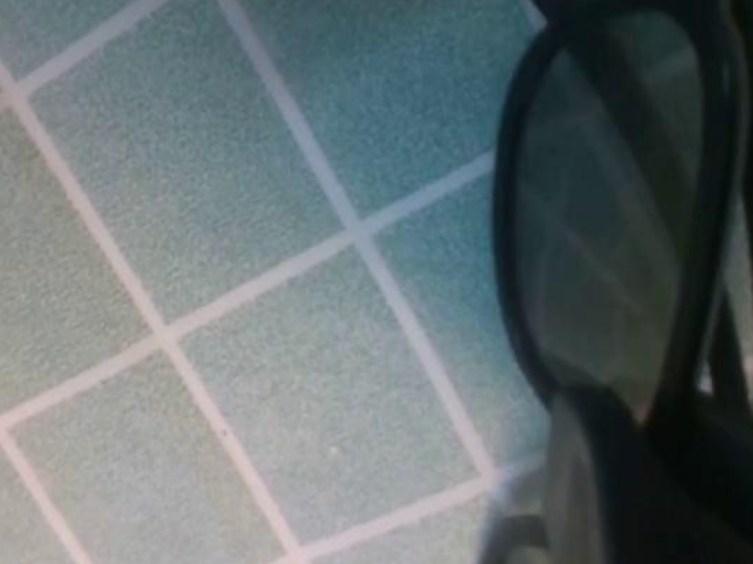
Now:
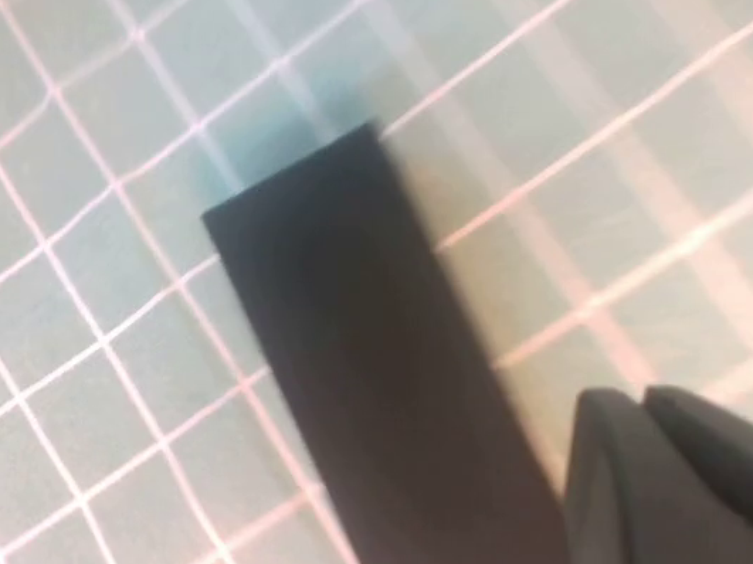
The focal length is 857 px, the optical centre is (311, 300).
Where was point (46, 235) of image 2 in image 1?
out of view
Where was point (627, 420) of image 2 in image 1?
on the gripper
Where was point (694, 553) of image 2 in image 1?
on the gripper
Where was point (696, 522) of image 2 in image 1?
on the gripper
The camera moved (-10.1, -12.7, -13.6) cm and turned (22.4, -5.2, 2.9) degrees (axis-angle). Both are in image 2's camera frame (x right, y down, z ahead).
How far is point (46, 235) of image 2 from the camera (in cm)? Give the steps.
In image 1: out of view, so can't triangulate
Estimated depth ≈ 35.2 cm
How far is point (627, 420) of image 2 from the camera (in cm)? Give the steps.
In image 1: it moves with the camera, so can't triangulate
Estimated depth ≈ 10.4 cm
